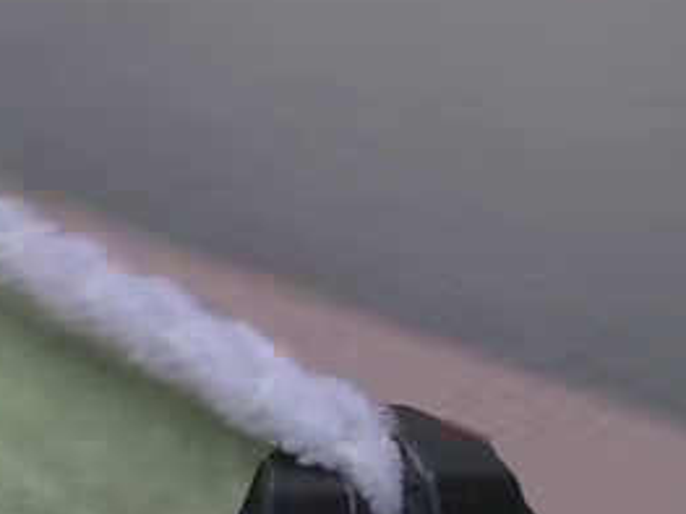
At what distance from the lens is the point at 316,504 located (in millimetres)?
74

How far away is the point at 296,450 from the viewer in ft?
0.272

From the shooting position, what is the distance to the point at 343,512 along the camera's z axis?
74mm

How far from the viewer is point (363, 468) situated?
0.265 feet

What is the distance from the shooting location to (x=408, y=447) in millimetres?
84
